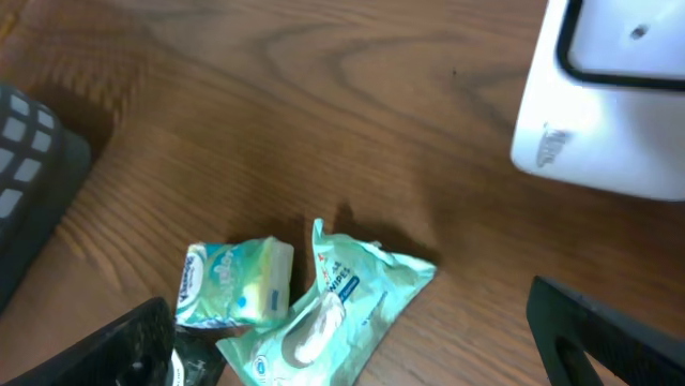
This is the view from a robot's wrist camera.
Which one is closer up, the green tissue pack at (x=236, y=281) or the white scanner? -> The white scanner
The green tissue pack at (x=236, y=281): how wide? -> Approx. 5.1 cm
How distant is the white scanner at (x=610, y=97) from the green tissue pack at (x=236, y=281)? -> Approx. 21.5 cm
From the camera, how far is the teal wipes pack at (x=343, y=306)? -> Approx. 18.0 cm
